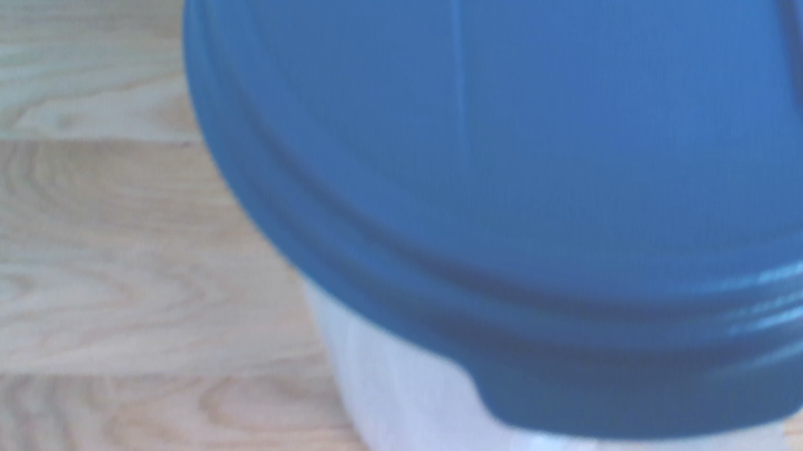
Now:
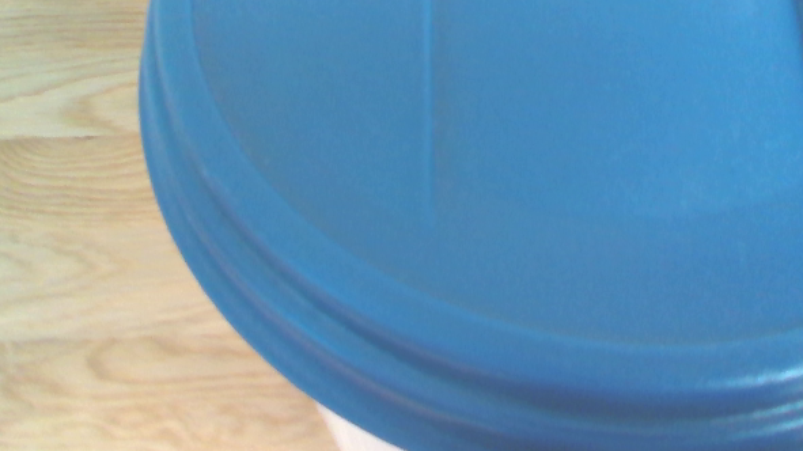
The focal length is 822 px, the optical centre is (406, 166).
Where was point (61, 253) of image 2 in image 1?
[163, 275]
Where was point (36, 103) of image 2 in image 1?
[124, 100]
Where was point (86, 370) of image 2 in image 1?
[198, 413]
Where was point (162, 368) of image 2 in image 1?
[283, 416]
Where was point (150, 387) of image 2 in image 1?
[271, 437]
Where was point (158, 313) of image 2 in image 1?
[275, 351]
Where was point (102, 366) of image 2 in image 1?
[216, 409]
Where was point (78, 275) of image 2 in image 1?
[183, 302]
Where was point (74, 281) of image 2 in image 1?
[179, 309]
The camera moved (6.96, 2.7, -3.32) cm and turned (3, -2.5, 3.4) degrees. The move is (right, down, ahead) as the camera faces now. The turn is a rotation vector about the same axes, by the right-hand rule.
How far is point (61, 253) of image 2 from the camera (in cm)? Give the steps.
Same point in image 1: (163, 275)
Lens distortion: small
Corrected for the turn = (163, 275) rotated by (-3, 2.5, -3.4) degrees = (208, 331)
Shift in x = 208 - 61 = 147 px
Pixels from centre = 208 - 406 = -198 px
Depth = (focal length * move right - pixels from centre * move ahead) / shift = (822 * 6.96 - (-198) * (-3.32)) / 147 = (5721.12 - 657.36) / 147 = 5063.76 / 147 = 34.4 cm
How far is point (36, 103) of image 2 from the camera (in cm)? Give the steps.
Same point in image 1: (124, 100)
Lens distortion: small
Corrected for the turn = (124, 100) rotated by (-3, 2.5, -3.4) degrees = (162, 159)
Shift in x = 162 - 36 = 126 px
Pixels from centre = 162 - 406 = -244 px
Depth = (focal length * move right - pixels from centre * move ahead) / shift = (822 * 6.96 - (-244) * (-3.32)) / 126 = (5721.12 - 810.08) / 126 = 4911.04 / 126 = 39.0 cm
